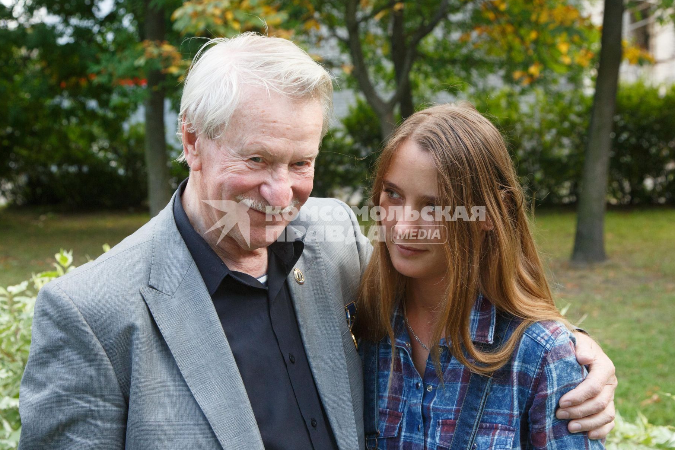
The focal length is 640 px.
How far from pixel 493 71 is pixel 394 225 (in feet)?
32.9

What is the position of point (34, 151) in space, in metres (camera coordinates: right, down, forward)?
(-7.55, -1.84, 15.89)

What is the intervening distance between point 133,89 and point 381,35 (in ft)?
16.3

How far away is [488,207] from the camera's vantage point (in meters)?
1.98

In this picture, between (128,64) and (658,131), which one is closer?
(128,64)

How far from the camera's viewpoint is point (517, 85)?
36.9 feet

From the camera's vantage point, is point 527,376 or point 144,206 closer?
point 527,376

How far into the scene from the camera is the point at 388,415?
2.08 metres

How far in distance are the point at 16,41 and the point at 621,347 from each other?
406 inches

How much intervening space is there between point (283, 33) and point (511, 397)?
5.68m

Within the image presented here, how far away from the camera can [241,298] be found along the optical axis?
6.58 ft

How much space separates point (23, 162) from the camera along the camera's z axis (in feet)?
52.5

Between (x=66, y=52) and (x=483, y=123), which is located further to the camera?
(x=66, y=52)

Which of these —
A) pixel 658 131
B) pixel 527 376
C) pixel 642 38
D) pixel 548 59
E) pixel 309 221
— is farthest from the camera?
pixel 642 38

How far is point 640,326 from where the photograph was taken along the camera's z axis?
256 inches

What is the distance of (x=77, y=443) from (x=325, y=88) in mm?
1209

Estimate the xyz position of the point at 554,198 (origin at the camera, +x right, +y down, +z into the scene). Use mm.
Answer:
(5004, -600, 14593)

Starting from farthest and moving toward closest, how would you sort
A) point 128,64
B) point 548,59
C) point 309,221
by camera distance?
1. point 548,59
2. point 128,64
3. point 309,221

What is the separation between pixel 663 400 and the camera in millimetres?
4942

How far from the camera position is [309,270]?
2.27m

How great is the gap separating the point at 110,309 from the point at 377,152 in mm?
1318

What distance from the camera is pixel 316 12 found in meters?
9.36

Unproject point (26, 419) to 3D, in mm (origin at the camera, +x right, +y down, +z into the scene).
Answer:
(-771, 483, 1585)
